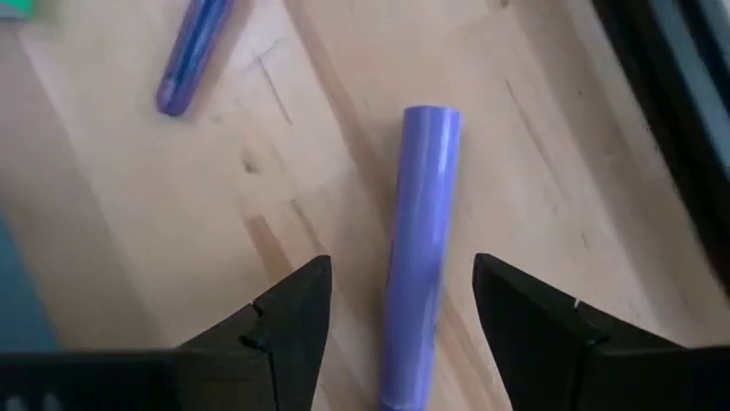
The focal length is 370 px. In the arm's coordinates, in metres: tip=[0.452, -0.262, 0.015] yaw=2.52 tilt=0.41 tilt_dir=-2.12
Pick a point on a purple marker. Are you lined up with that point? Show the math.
Purple marker: at (431, 123)
Where the gripper would land: (408, 268)
Error right in the image ≈ 0.007 m
Error up in the image ≈ 0.042 m
Image right, in the arm's axes = (cos(yaw), sin(yaw)) = (cos(2.52), sin(2.52)) = (-0.813, 0.582)
Image up, in the arm's axes = (-sin(yaw), cos(yaw)) = (-0.582, -0.813)
Move = error right · image right + error up · image up = 0.007 · (-0.813, 0.582) + 0.042 · (-0.582, -0.813) = (-0.030, -0.030) m
Target = tip + move = (0.452, -0.262) + (-0.030, -0.030) = (0.422, -0.292) m
Distance to move = √((-0.030)² + (-0.030)²) = 0.042 m
Lined up (within 0.02 m)? 0.042 ≥ 0.02, so no
